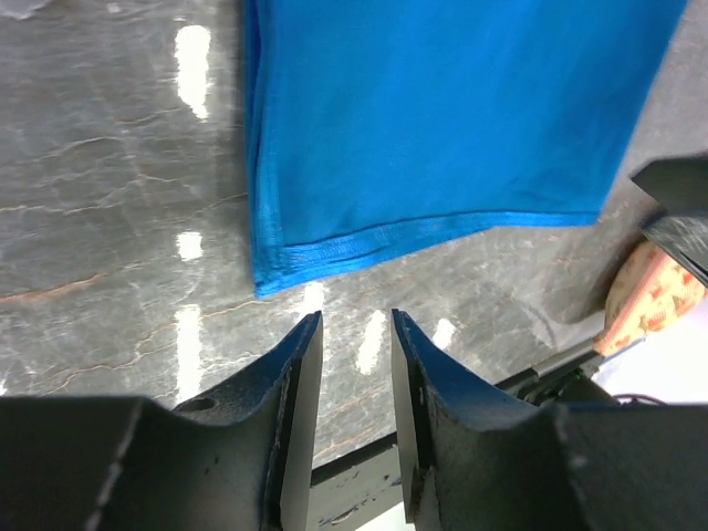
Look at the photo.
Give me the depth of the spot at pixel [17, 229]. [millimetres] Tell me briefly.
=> The spot at pixel [17, 229] sits 121 mm from the camera.
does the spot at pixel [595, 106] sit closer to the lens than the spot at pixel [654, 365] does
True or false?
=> true
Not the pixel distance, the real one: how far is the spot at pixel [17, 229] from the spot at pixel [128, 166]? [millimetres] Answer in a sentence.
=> The distance of the spot at pixel [17, 229] from the spot at pixel [128, 166] is about 35 mm.
